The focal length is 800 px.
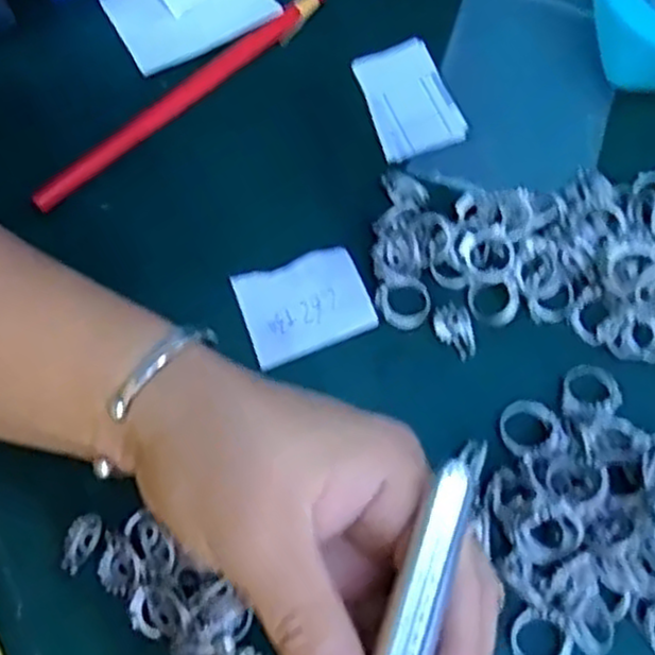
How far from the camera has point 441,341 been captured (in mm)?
337

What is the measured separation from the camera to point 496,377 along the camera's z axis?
334 mm

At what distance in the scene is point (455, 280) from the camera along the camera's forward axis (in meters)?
0.342

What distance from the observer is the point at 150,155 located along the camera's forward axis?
1.168ft

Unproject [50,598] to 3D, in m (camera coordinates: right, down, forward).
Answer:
(-0.102, 0.100, 0.296)

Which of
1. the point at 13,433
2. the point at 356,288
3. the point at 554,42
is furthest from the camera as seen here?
the point at 554,42

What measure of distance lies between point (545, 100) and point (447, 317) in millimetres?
119

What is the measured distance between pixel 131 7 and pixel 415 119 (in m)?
0.147

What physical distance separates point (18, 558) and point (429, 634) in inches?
6.62

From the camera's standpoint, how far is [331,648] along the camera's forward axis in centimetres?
20.7

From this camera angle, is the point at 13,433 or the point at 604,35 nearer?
the point at 13,433

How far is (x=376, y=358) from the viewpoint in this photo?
0.341 meters

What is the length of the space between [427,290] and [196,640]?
0.532 ft

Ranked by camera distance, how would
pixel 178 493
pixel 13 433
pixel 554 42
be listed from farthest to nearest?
pixel 554 42 > pixel 13 433 > pixel 178 493

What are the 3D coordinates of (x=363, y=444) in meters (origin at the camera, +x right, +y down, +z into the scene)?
(0.010, 0.033, 0.227)

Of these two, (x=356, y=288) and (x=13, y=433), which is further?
(x=356, y=288)

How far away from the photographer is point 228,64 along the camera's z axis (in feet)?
1.191

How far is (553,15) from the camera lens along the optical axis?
38.4 cm

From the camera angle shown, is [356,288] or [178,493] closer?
[178,493]

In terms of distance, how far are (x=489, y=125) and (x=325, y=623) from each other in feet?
0.784

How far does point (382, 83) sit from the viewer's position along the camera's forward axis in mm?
368

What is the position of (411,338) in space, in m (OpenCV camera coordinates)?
(0.035, 0.004, 0.339)

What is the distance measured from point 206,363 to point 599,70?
0.248m
